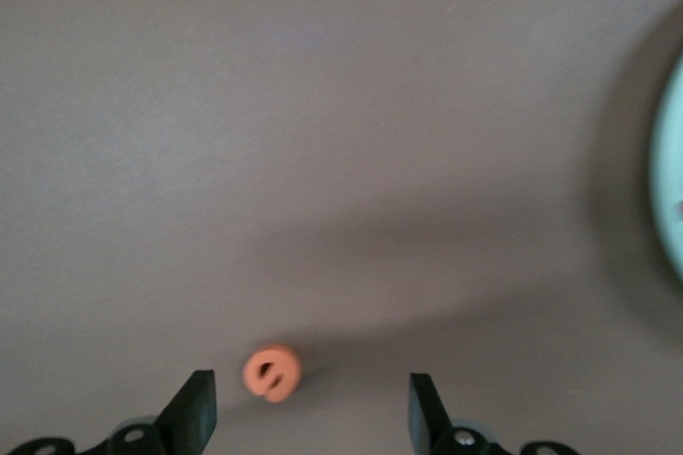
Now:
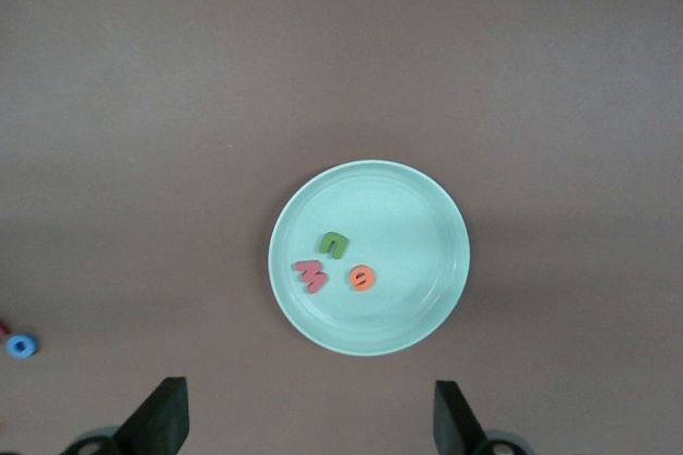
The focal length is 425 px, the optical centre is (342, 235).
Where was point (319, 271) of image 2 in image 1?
out of view
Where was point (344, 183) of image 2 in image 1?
out of view
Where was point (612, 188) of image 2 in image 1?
out of view
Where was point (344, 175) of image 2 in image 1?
out of view
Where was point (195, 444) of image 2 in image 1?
out of view
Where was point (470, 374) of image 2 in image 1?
out of view
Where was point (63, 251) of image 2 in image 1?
[211, 305]
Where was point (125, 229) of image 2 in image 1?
[321, 228]
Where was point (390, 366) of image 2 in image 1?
out of view
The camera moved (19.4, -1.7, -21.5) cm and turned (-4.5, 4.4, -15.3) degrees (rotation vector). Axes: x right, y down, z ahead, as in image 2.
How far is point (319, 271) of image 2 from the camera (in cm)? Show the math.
Same point in image 1: out of view, so can't triangulate
Estimated depth ~ 43.3 cm
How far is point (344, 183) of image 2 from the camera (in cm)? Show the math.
Same point in image 1: out of view, so can't triangulate
Estimated depth ~ 41.3 cm
